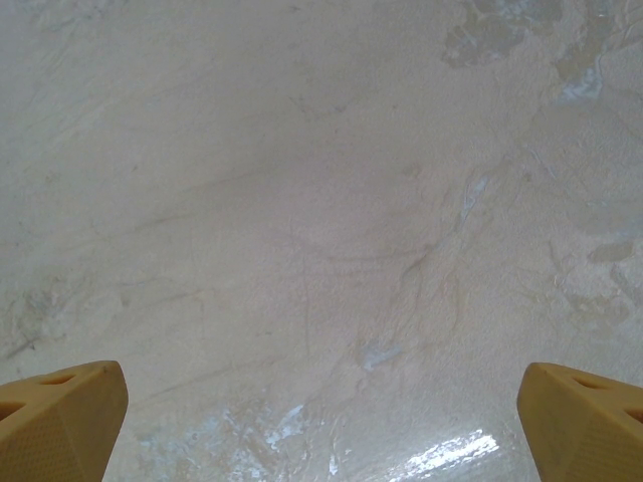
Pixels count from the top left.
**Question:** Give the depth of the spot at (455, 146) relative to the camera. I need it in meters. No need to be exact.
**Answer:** 0.19 m

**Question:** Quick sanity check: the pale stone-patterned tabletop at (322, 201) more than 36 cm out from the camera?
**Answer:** no

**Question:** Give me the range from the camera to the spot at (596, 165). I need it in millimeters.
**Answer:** 182 mm

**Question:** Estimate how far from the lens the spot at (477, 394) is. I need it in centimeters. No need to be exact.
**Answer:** 19 cm

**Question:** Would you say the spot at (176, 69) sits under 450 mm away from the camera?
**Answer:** yes

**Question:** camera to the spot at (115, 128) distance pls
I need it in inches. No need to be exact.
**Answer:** 9 in

